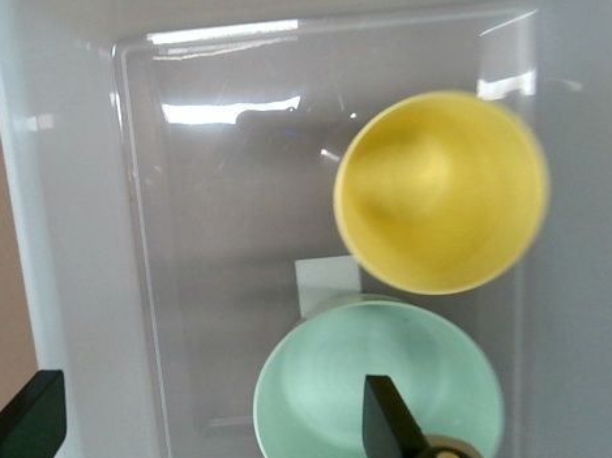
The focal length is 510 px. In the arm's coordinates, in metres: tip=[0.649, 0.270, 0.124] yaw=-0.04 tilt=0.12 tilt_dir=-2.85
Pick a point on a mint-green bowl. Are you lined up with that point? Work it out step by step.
Mint-green bowl: at (309, 388)
Spot straight below the gripper: (255, 294)
Offset right in the image ≈ 0.031 m
Offset up in the image ≈ -0.056 m
Image right, in the arm's axes = (cos(yaw), sin(yaw)) = (cos(-0.04), sin(-0.04)) = (0.999, -0.040)
Image up, in the arm's axes = (-sin(yaw), cos(yaw)) = (0.040, 0.999)
Move = offset right × image right + offset up × image up = 0.031 × (0.999, -0.040) + (-0.056) × (0.040, 0.999) = (0.029, -0.057) m
Goal = tip + move = (0.649, 0.270) + (0.029, -0.057) = (0.678, 0.213) m
Distance to move = √(0.029² + (-0.057)²) = 0.064 m
Lined up (within 0.02 m)? 0.064 ≥ 0.02, so no
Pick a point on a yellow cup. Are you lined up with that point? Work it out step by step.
Yellow cup: at (443, 183)
Spot straight below the gripper: (255, 294)
Offset right in the image ≈ 0.099 m
Offset up in the image ≈ 0.062 m
Image right, in the arm's axes = (cos(yaw), sin(yaw)) = (cos(-0.04), sin(-0.04)) = (0.999, -0.040)
Image up, in the arm's axes = (-sin(yaw), cos(yaw)) = (0.040, 0.999)
Move = offset right × image right + offset up × image up = 0.099 × (0.999, -0.040) + 0.062 × (0.040, 0.999) = (0.101, 0.058) m
Goal = tip + move = (0.649, 0.270) + (0.101, 0.058) = (0.750, 0.328) m
Distance to move = √(0.101² + 0.058²) = 0.116 m
Lined up (within 0.02 m)? 0.116 ≥ 0.02, so no
